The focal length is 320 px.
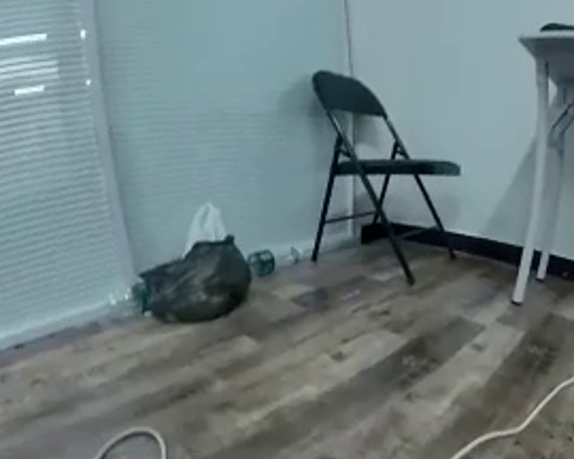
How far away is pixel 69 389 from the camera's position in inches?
21.31

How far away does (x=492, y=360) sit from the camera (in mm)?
623

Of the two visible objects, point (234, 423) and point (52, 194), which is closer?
point (234, 423)

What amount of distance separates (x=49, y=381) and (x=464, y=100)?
1831mm

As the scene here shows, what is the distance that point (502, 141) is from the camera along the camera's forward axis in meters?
1.317

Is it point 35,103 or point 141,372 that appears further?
point 35,103

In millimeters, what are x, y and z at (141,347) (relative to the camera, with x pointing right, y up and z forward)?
(-369, -284, 720)

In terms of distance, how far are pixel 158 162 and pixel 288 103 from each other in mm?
603

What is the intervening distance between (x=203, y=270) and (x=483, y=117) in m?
1.346

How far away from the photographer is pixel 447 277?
117.6cm

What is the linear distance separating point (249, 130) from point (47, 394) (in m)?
1.105

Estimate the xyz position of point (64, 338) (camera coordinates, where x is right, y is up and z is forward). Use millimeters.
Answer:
(-657, -289, 780)

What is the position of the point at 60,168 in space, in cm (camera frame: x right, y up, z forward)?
(-66.3, 21.8, 86.4)

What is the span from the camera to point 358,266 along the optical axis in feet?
4.297

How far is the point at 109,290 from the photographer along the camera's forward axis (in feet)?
3.185

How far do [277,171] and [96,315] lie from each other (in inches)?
35.11

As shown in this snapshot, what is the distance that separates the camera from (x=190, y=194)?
114.7cm

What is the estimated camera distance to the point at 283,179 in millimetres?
1397

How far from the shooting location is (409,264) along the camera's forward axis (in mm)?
1343

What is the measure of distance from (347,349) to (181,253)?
2.346ft

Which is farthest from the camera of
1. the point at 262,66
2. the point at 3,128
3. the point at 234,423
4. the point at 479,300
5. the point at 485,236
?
the point at 485,236

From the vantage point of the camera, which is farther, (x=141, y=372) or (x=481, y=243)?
(x=481, y=243)

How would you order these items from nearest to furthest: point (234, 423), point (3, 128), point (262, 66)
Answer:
point (234, 423) → point (3, 128) → point (262, 66)
